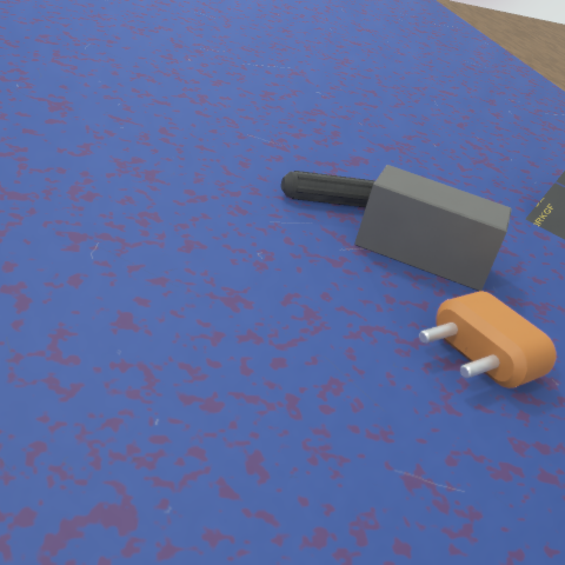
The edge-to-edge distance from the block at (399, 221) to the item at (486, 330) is 2.7 centimetres.
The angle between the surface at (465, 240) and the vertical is 0 deg.
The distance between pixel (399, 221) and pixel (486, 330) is 6.9 centimetres.
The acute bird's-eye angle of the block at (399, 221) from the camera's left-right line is 19 deg.
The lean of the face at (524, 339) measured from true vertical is 86 deg.
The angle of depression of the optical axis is 31 deg.
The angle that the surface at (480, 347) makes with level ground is 90 deg.
